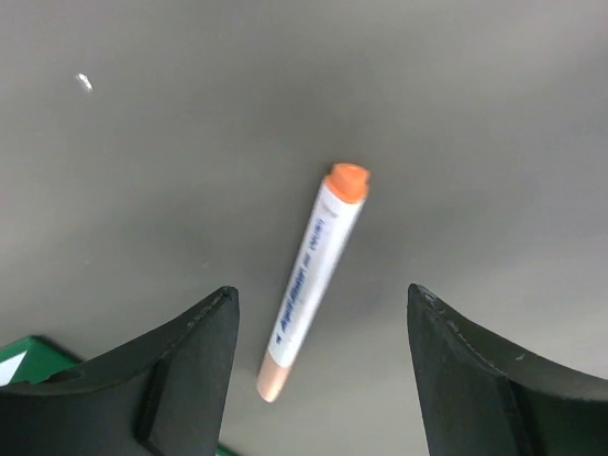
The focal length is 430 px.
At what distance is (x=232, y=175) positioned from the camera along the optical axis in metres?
0.127

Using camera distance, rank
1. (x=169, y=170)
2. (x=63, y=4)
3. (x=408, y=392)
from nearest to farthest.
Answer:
(x=63, y=4)
(x=169, y=170)
(x=408, y=392)

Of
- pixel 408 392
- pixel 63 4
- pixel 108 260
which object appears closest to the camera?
pixel 63 4

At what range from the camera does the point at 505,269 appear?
0.514ft

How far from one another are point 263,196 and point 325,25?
52 mm

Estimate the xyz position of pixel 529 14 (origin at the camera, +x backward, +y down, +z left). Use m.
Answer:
(-0.100, -0.050, -0.053)

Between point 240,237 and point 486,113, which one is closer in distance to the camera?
point 486,113

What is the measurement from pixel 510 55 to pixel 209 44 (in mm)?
74

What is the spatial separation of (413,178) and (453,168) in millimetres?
12

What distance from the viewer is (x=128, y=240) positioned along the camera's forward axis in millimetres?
142

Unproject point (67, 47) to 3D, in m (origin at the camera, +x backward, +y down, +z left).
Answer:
(-0.103, -0.042, 0.056)

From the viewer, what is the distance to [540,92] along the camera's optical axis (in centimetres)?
11.3

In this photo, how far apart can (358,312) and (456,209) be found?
0.058 metres

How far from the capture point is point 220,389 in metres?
0.123

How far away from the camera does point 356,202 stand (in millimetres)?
125

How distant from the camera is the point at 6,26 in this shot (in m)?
0.100

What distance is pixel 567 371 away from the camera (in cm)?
7.5

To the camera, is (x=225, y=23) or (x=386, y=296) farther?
(x=386, y=296)

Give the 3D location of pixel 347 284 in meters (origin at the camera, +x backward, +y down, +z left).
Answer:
(-0.159, 0.021, -0.016)

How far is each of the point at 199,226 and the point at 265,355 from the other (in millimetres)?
73

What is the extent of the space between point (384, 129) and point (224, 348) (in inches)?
3.10

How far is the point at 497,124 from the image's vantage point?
0.119m

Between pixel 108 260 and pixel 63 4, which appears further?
pixel 108 260
